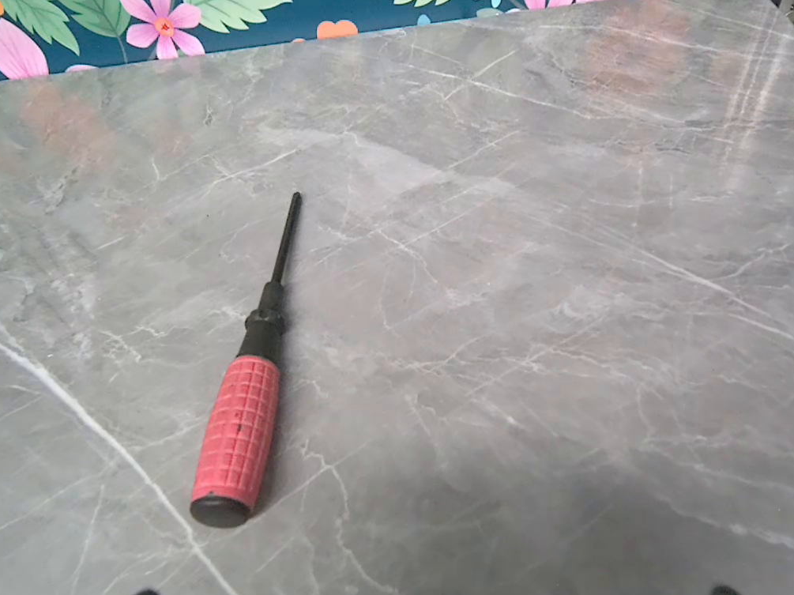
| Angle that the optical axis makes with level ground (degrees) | 49 |
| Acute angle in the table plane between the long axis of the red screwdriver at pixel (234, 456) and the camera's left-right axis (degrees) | 88 |
